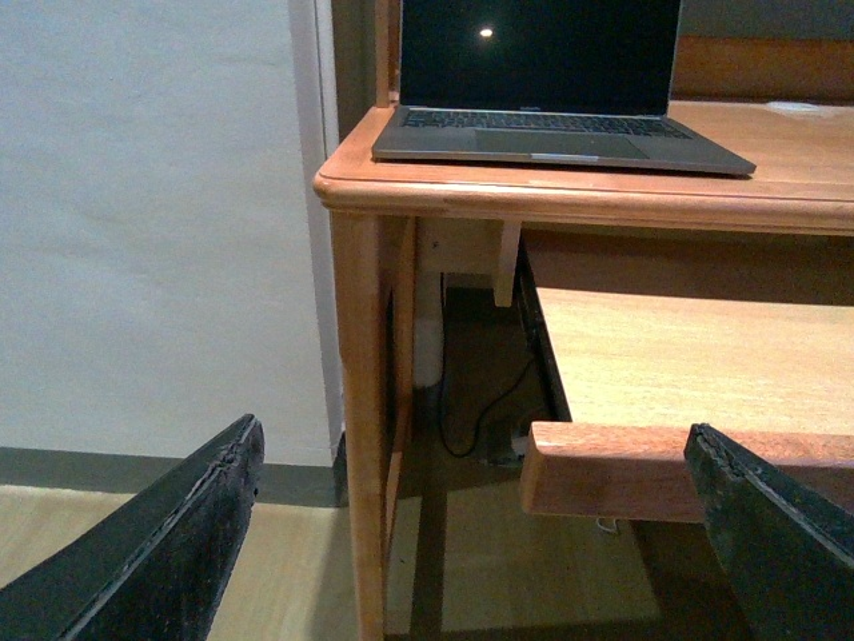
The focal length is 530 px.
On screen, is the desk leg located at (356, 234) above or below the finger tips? The desk leg located at (356, 234) appears above the finger tips in the image.
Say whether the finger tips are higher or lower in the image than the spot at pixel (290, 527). In the image, the finger tips appear higher than the spot at pixel (290, 527).
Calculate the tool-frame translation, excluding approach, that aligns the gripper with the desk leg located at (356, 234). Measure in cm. It's 6.1 cm to the left and 7.2 cm down.
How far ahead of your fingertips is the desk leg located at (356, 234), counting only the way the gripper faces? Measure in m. The desk leg located at (356, 234): 0.311 m.
